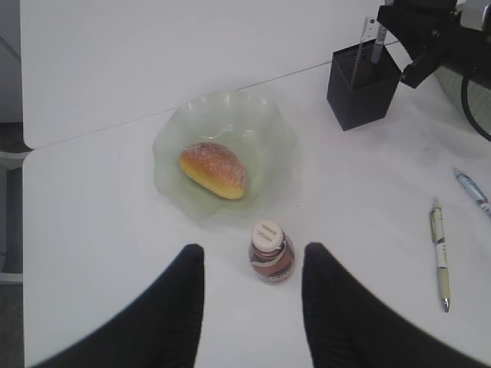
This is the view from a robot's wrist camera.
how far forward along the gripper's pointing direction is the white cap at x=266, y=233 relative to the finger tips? 235 millimetres
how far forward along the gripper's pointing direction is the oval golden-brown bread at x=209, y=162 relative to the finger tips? 409 millimetres
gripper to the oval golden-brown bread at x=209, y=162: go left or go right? left
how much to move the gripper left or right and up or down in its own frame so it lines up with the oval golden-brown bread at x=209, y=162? 58 millimetres to the left, 110 millimetres down
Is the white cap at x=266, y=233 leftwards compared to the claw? no
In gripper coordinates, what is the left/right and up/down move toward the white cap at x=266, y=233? 17 millimetres to the right, 124 millimetres down
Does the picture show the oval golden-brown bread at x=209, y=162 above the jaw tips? yes
